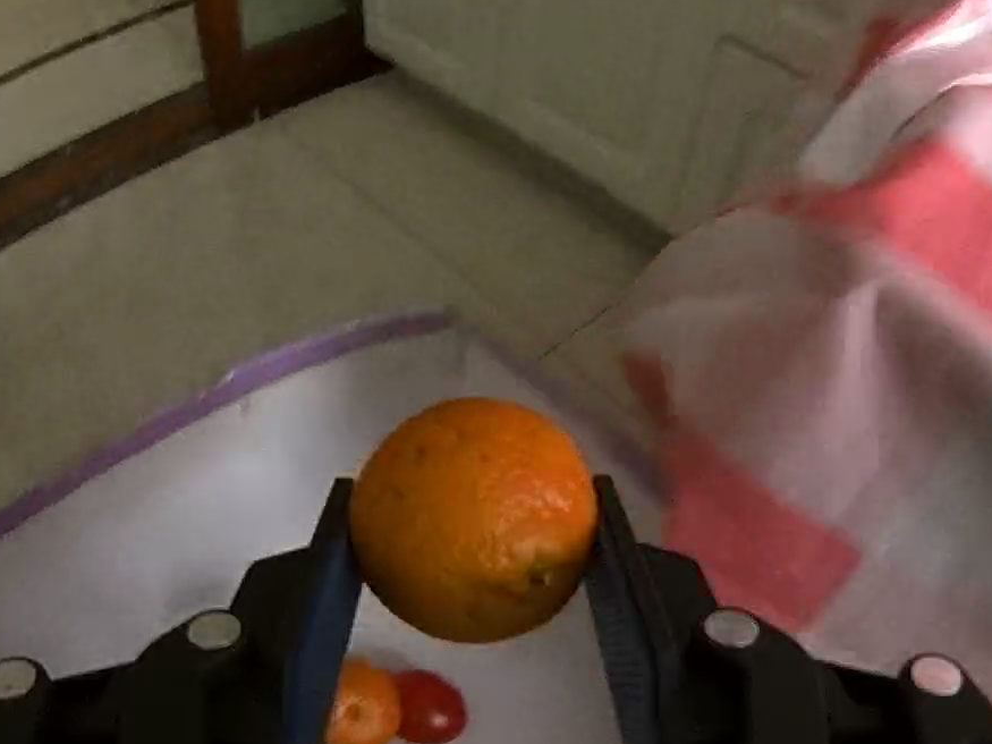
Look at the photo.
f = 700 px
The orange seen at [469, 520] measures 0.04 meters across.
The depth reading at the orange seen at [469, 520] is 0.10 meters.
